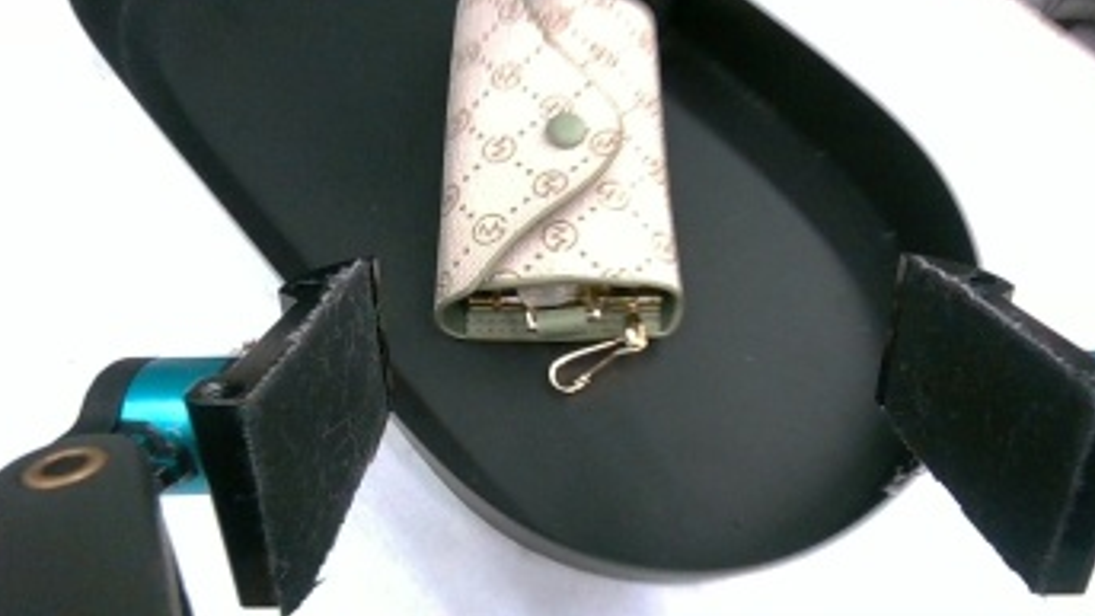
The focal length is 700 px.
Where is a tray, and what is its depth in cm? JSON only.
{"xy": [687, 473], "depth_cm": 17.2}
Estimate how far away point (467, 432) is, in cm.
17.4
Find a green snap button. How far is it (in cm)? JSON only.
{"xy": [563, 129], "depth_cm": 17.3}
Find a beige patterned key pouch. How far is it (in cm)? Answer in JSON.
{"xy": [560, 266], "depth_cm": 16.5}
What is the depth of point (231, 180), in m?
0.20
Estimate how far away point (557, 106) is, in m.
0.18
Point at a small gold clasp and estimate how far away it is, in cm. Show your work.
Location: (630, 343)
Opposite edges: (553, 385), (644, 326)
Apparent size = √((644 − 553)² + (385 − 326)²) = 108 px
Actual size ≈ 2.8 cm
Distance from the camera = focal length × actual size / apparent size = 700 × 2.8 / 108 = 18.1 cm
